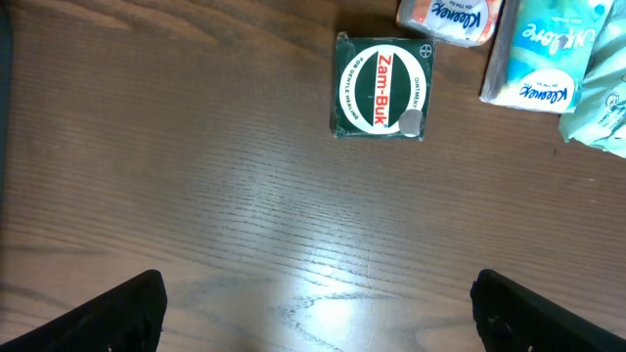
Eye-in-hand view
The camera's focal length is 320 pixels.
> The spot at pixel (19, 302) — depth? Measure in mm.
Around 286 millimetres.
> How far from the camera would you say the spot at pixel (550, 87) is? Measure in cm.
Close to 19.0 centimetres.
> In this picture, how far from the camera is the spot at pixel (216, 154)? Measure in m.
0.241 metres from the camera.
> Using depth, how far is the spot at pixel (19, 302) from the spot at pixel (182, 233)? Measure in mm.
Estimated: 175 millimetres.
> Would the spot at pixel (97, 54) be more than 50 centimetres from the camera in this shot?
no
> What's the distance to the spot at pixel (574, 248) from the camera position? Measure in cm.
Somewhere near 25.4 centimetres.
